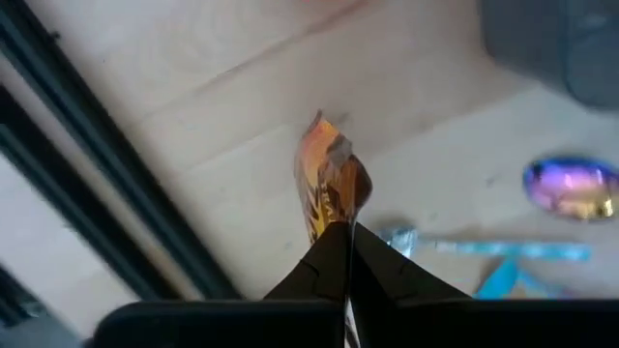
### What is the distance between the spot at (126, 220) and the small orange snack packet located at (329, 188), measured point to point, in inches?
Around 8.3 in, point to point.

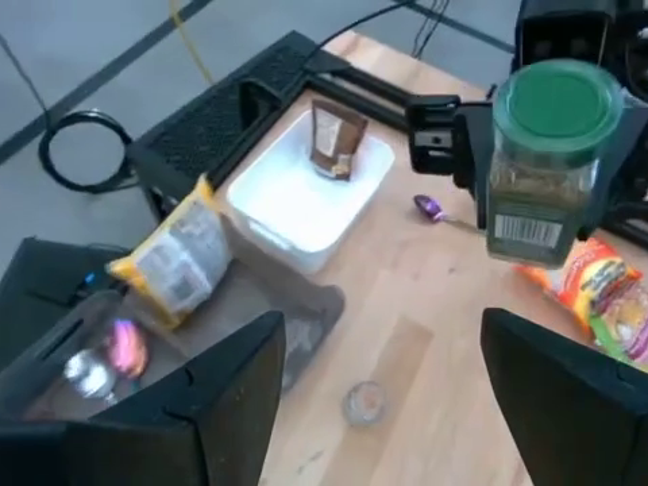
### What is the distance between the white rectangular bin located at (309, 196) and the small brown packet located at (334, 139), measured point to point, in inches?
Around 3.5 in, point to point.

